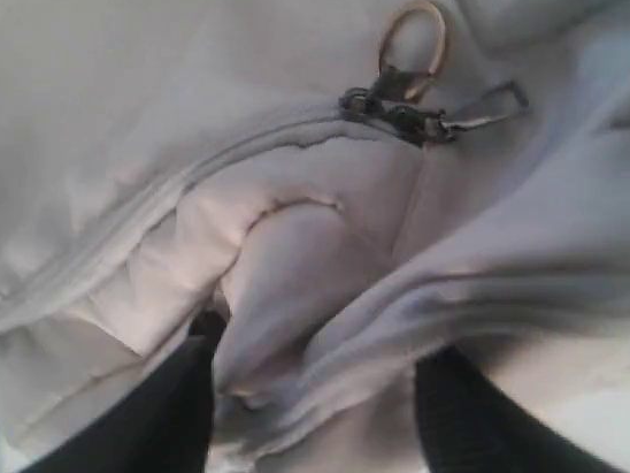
Prompt: The point at (109,414) is less than 4 centimeters from camera, true? True or false?
Response: False.

Prompt: I want to know how far the point at (537,432) is from the camera.
Response: 8.2 centimeters.

Prompt: Between the point at (413,418) and the point at (115,424), what's closest to the camera?
Response: The point at (115,424).

Prompt: What's the straight distance from the point at (115,424) over to the point at (423,457)?
Response: 6.2 centimeters.

Prompt: how far is it the point at (537,432) to the point at (199,397)
Response: 5.8 centimeters.

